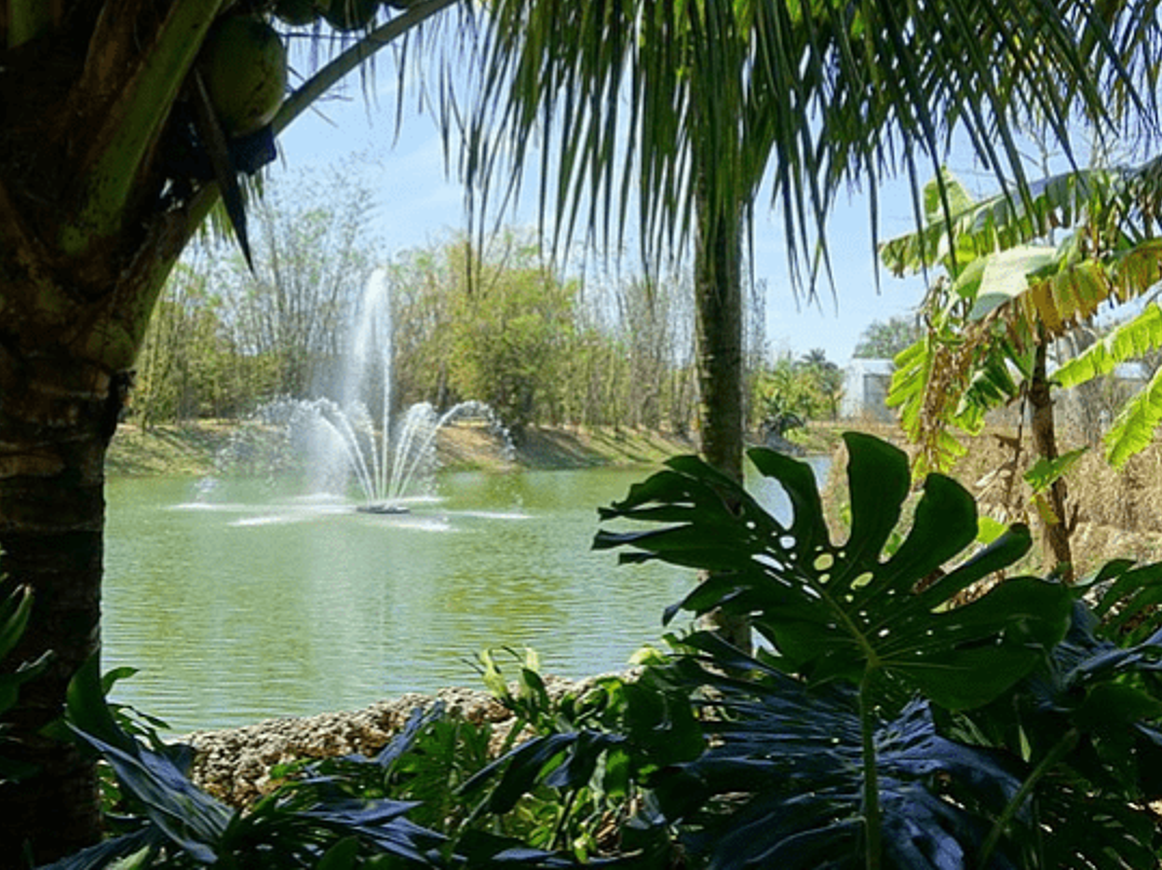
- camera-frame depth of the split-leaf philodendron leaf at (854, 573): 339.4 cm
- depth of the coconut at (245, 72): 401.1 cm
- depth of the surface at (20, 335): 391.9 cm
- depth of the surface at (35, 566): 388.4 cm
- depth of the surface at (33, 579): 387.6 cm
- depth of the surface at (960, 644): 339.5 cm
